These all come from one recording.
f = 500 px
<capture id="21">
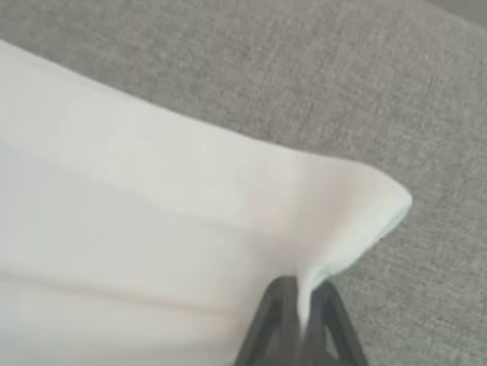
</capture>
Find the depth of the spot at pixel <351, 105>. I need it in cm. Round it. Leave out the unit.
12
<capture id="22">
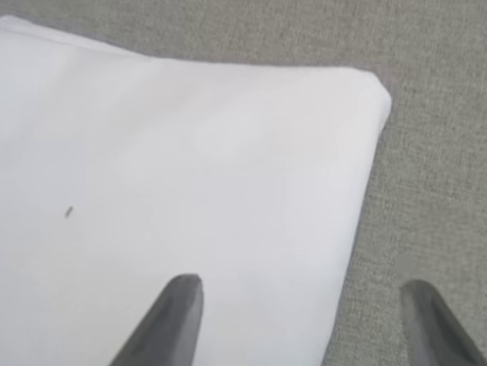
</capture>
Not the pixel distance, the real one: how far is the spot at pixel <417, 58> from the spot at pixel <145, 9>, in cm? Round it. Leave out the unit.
11
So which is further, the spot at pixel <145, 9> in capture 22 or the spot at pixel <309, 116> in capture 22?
spot at pixel <145, 9> in capture 22
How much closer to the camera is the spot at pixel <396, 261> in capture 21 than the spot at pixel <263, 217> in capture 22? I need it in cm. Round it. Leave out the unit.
5
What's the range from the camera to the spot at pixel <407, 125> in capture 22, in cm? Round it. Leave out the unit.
19
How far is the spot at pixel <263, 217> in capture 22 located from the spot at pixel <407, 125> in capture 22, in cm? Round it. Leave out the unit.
7
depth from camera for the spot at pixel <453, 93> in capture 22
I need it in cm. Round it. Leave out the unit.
19
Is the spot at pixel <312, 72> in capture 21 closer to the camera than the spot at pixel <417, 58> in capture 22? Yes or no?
yes
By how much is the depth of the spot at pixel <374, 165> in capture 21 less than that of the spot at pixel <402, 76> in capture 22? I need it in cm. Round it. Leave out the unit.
8
